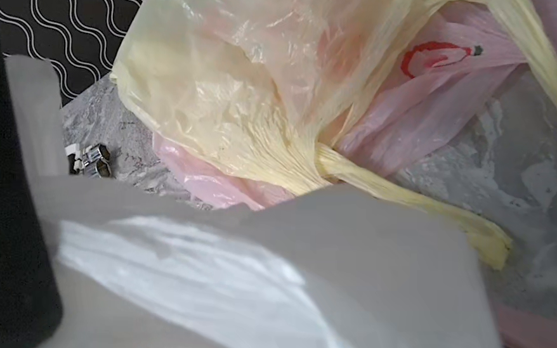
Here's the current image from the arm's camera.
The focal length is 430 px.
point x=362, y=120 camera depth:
0.397 metres
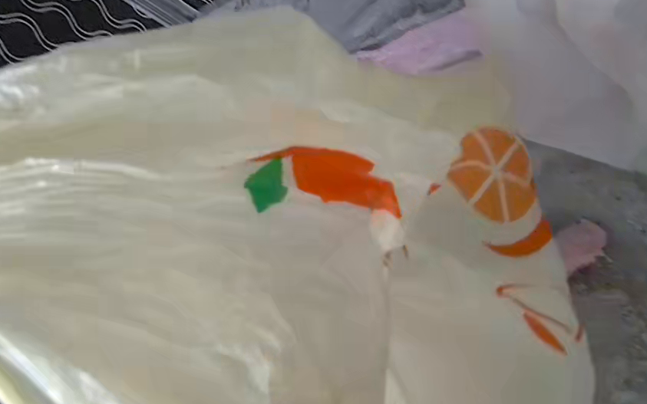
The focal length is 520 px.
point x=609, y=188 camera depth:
0.349 metres
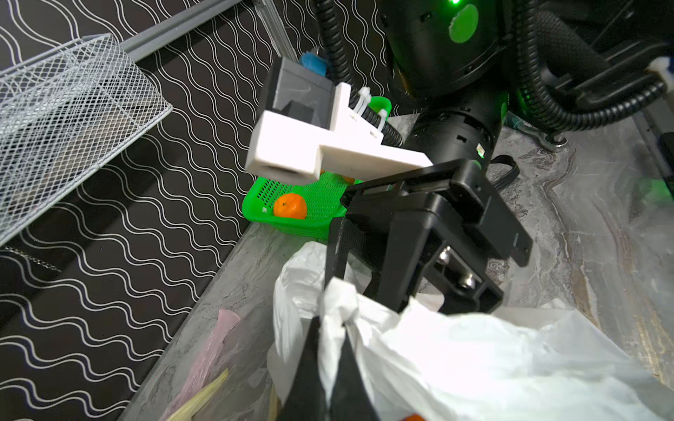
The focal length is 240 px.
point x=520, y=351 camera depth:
0.073 metres
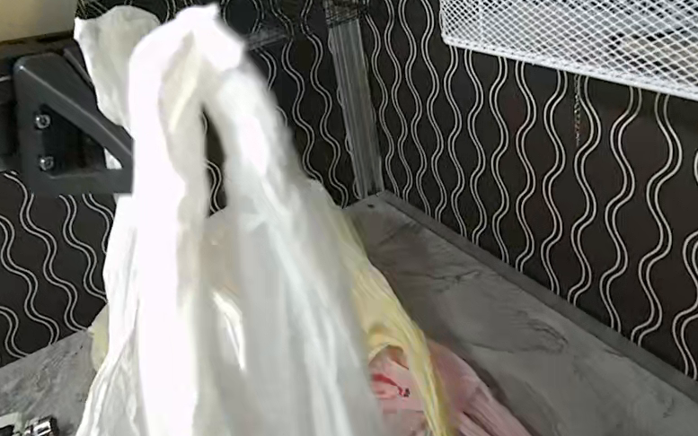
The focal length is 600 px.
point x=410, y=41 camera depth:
0.823 metres
